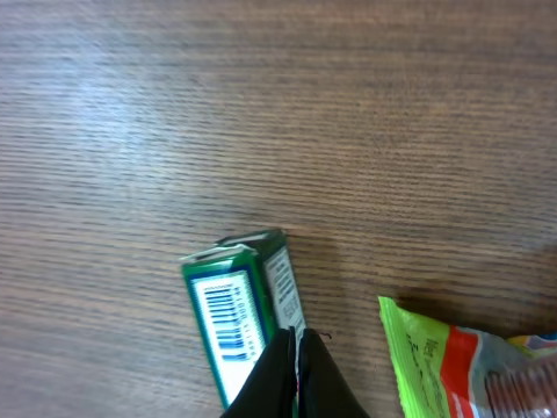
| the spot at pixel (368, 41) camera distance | 4.9 inches |
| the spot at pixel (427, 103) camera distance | 4.9 inches |
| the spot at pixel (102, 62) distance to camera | 5.8 inches |
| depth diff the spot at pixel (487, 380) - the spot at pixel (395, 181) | -1.3 inches |
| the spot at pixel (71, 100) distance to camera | 6.0 inches |
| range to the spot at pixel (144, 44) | 5.6 inches |
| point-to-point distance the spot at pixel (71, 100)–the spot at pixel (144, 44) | 1.5 inches |
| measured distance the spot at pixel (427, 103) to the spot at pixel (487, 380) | 3.4 inches |
